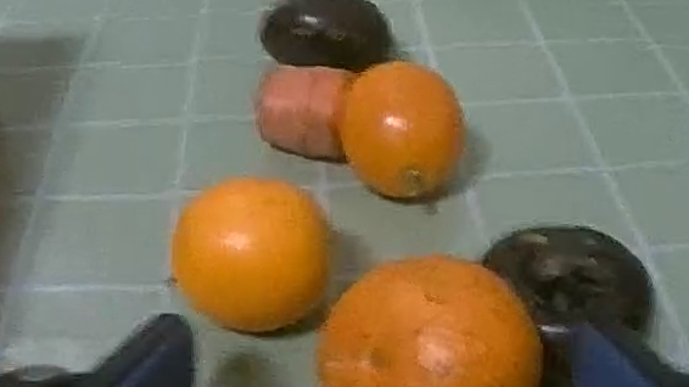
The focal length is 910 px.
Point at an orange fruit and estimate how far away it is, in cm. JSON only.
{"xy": [429, 349], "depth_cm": 13.9}
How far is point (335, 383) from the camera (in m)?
0.147
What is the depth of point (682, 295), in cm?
19.7
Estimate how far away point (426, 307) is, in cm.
14.4
